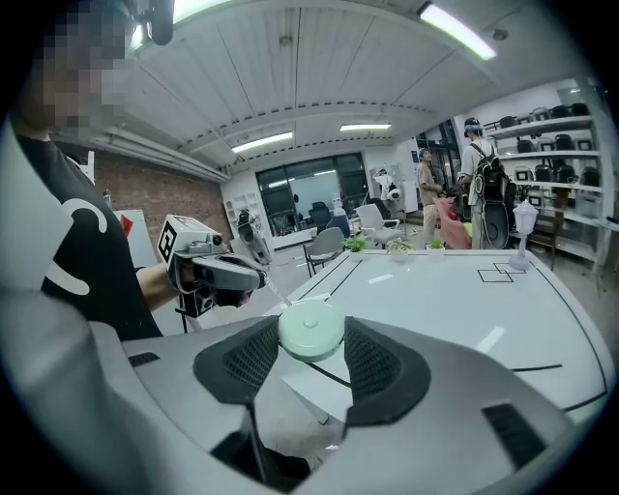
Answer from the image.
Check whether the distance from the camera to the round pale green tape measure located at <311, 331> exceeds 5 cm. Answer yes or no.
Yes.
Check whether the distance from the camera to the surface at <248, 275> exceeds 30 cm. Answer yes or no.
No.
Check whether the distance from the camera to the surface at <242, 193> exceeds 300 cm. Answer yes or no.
Yes.
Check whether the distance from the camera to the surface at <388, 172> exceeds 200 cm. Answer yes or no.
Yes.
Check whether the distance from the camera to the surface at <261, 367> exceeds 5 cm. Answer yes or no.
Yes.
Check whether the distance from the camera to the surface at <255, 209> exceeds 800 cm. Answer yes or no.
No.
